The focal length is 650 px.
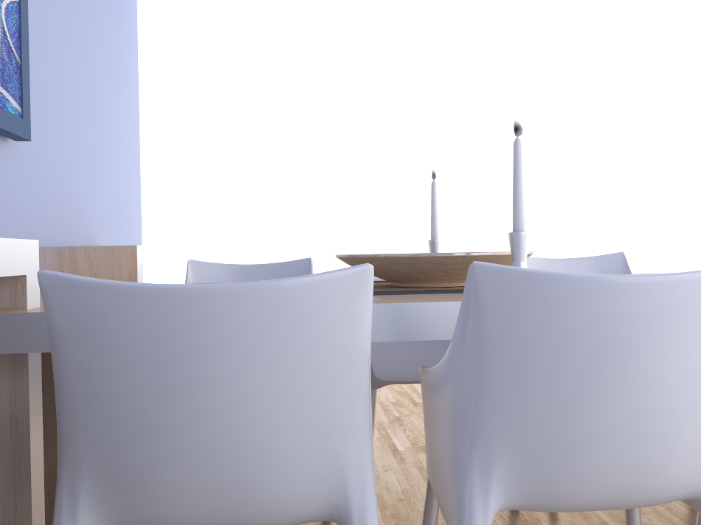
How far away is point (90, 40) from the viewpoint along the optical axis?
3.08 metres

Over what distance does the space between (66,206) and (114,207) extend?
0.74m

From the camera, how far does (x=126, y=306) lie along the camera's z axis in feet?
2.68

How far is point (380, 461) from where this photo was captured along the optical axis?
2.52m

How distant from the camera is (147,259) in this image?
210 cm

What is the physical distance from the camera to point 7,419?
3.74ft

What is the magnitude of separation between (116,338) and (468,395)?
492 millimetres

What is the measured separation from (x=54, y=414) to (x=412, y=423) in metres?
1.65

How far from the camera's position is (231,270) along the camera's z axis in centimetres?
238

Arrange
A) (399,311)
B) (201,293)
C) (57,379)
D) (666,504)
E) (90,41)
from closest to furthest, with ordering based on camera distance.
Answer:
(201,293)
(57,379)
(399,311)
(666,504)
(90,41)

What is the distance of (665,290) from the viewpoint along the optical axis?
87 cm

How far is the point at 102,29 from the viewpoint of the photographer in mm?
3297

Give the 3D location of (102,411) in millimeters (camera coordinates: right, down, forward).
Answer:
(-323, 195, 858)

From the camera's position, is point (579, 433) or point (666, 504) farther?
point (666, 504)

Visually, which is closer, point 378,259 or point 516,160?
point 516,160

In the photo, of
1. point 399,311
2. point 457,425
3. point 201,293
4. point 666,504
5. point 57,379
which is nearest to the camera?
point 201,293

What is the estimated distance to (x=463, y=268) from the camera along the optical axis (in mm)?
1462

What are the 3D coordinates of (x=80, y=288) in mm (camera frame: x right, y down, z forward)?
(-341, 33, 829)

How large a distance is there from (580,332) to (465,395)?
0.19m

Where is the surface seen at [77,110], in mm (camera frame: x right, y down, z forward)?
(-1194, -666, 2873)

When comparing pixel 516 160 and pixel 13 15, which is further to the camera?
pixel 13 15

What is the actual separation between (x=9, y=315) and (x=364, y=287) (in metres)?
0.61

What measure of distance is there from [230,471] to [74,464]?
214mm
